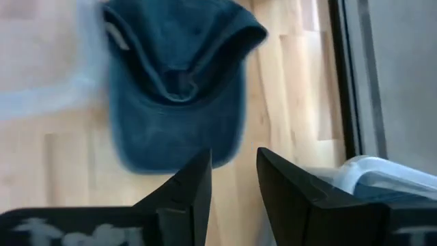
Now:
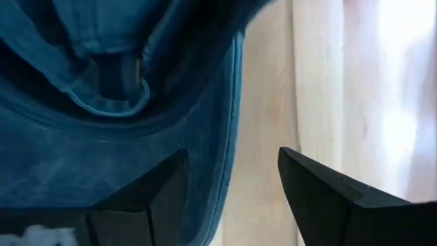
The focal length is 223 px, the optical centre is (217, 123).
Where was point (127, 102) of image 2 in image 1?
[182, 94]
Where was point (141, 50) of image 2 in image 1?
[191, 68]
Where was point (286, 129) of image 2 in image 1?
[260, 105]
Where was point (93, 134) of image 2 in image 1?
[165, 113]
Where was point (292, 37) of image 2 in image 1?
[259, 58]
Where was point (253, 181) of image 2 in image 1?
[247, 134]
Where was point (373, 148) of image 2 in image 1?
[303, 112]
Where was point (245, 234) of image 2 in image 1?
[246, 162]
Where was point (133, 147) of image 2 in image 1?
[186, 119]
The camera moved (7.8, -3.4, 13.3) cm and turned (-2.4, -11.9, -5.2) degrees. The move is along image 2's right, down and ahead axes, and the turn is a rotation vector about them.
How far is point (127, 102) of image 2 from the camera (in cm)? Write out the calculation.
Same point in image 1: (182, 94)
Lens distortion: small
Without the rotation = (182, 94) rotated by (2.4, 11.9, 5.2) degrees = (232, 84)
Disparity in x = 232 - 127 = 105 px
Pixels from centre = 232 - 217 = 15 px
Depth = (focal length * move right - pixels from centre * move ahead) / disparity = (223 * 7.8 - 15 * 13.3) / 105 = (1739.4 - 199.5) / 105 = 1539.9 / 105 = 14.7 cm
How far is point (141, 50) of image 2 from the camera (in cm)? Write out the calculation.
Same point in image 1: (191, 68)
Lens distortion: small
Without the rotation = (191, 68) rotated by (2.4, 11.9, 5.2) degrees = (243, 58)
Disparity in x = 243 - 141 = 102 px
Pixels from centre = 243 - 217 = 26 px
Depth = (focal length * move right - pixels from centre * move ahead) / disparity = (223 * 7.8 - 26 * 13.3) / 102 = (1739.4 - 345.8) / 102 = 1393.6 / 102 = 13.7 cm
